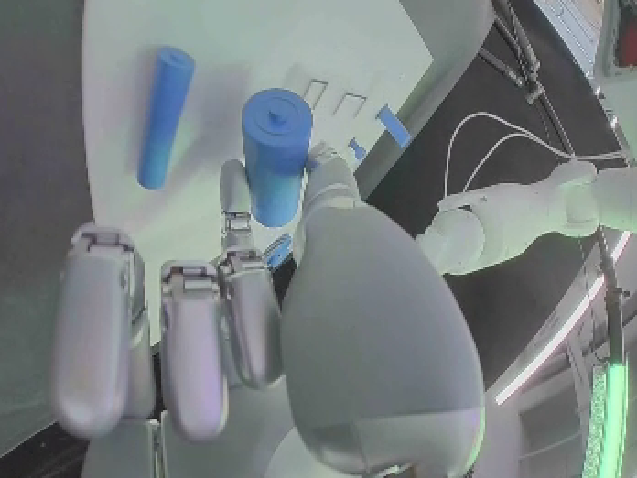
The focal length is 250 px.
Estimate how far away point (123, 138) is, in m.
0.090
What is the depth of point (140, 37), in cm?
6.7
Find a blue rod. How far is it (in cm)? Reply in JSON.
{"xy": [161, 116], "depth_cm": 8.3}
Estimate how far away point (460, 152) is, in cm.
60.2
